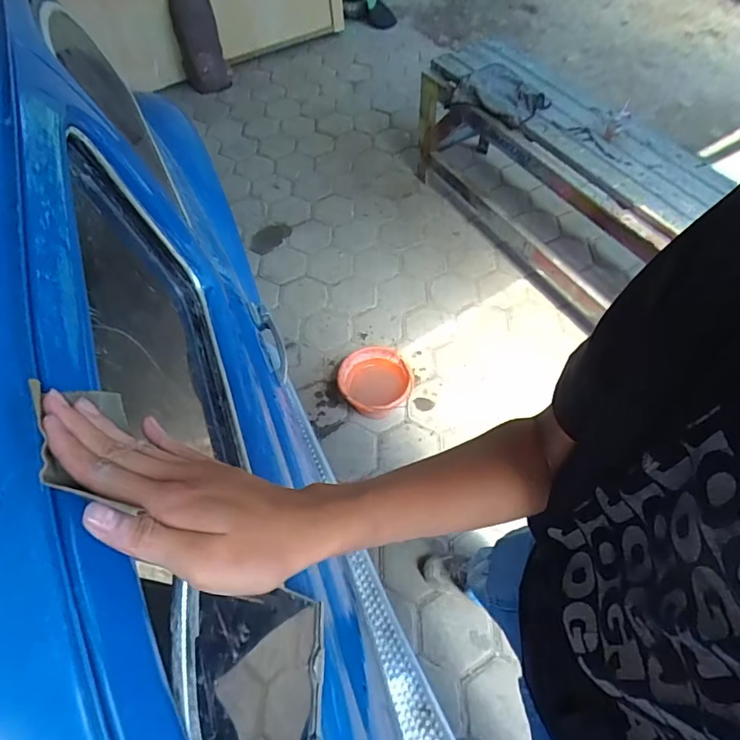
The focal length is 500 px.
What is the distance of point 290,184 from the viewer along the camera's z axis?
2299 millimetres

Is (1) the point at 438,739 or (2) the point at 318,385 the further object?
(2) the point at 318,385

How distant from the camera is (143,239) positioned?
0.69 m

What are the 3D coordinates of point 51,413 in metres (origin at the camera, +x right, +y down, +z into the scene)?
(-0.180, 0.025, 0.282)

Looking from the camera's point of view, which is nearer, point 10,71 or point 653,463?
point 653,463

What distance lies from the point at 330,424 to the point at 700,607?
142.5 cm

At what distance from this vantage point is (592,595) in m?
0.40

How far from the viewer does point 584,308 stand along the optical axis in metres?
1.81

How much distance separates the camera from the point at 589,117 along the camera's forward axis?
1470mm

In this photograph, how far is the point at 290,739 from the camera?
4.439ft

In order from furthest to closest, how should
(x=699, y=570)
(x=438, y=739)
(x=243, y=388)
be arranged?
(x=438, y=739) > (x=243, y=388) > (x=699, y=570)

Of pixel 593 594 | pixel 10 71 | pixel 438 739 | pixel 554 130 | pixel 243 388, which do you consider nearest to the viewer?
pixel 593 594

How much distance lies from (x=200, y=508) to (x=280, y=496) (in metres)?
0.05

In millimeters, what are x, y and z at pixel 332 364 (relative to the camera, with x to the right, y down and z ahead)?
(-138, -22, 1841)

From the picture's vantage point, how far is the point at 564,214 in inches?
80.84

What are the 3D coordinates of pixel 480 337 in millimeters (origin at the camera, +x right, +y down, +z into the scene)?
(402, -120, 1818)

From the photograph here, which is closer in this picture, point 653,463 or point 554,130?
point 653,463

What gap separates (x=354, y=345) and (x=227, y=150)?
139.8 cm

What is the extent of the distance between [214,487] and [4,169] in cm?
30.1

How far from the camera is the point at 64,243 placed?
397 mm

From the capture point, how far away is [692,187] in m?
1.35

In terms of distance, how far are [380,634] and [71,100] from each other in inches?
44.37

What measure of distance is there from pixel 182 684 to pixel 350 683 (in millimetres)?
326
